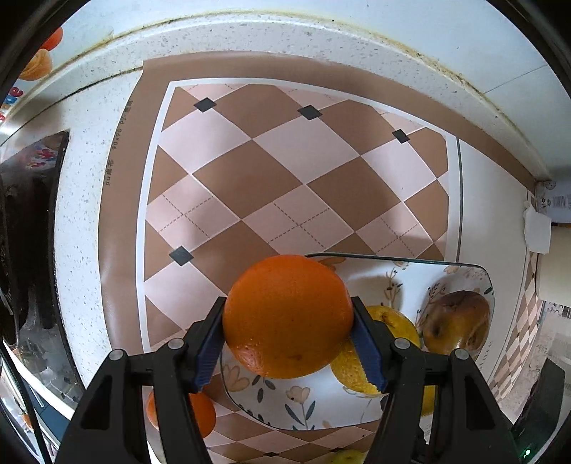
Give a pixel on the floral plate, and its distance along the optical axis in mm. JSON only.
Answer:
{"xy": [464, 266], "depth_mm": 141}

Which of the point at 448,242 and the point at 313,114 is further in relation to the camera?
the point at 448,242

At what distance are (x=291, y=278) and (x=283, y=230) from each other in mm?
68

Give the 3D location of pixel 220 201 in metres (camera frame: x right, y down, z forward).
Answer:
(-0.047, -0.028, 0.147)

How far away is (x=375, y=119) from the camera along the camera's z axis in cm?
15.4

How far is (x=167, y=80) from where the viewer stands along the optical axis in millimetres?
133

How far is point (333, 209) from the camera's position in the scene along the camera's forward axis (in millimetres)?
155

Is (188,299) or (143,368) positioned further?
(188,299)

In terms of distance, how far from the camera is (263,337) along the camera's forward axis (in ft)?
0.271

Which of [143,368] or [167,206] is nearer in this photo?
[143,368]

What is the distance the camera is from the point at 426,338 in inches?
5.57

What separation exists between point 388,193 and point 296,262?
4.35 inches

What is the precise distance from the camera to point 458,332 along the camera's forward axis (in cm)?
11.2

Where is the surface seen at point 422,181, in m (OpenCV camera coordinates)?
(0.120, -0.054, 0.162)

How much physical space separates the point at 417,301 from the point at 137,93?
0.314m

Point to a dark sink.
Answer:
[32, 232]

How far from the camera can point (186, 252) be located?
0.482ft

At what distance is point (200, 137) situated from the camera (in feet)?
0.464

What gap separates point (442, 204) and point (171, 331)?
0.263m
